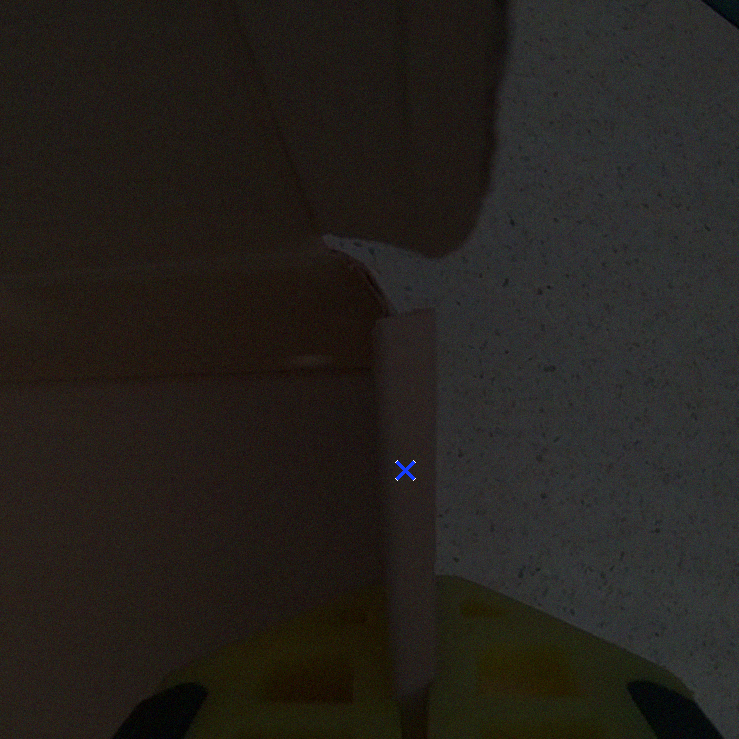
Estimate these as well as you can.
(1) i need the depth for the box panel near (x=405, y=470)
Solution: I'd estimate 2.5 inches.
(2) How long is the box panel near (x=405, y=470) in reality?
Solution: I'd say 1.5 inches.
